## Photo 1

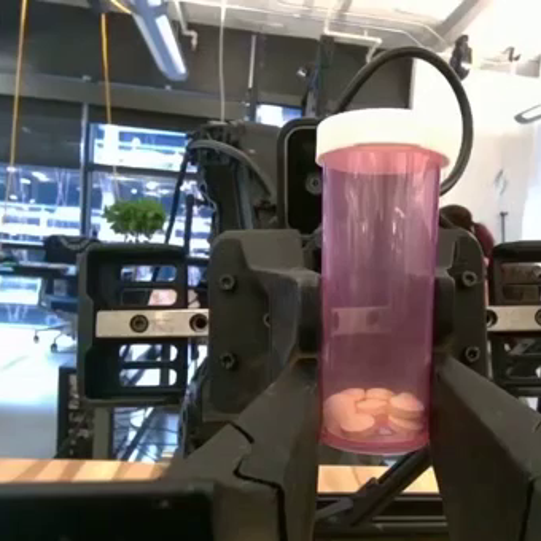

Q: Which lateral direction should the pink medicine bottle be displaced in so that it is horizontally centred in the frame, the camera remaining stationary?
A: Left
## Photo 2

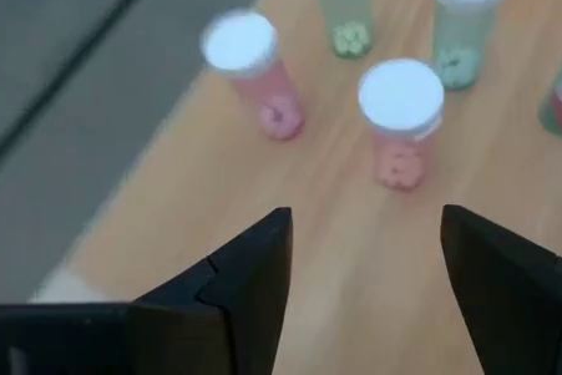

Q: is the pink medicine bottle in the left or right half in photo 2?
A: Right
